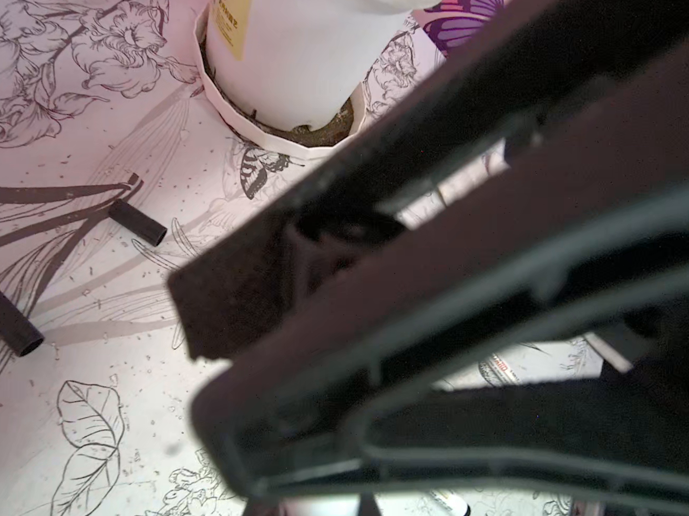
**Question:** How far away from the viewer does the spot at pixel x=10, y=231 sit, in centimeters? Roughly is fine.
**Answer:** I'd say 18 cm.

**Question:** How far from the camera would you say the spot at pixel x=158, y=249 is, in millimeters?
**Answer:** It's about 224 mm away.

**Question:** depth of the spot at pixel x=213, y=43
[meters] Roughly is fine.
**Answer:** Close to 0.27 m.

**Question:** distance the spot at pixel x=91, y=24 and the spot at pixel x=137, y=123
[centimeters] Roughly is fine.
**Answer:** It comes to 9 cm.

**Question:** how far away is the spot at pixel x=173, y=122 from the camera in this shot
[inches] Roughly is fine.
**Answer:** Looks like 10 in.

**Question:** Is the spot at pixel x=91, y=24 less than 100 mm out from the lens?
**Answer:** No

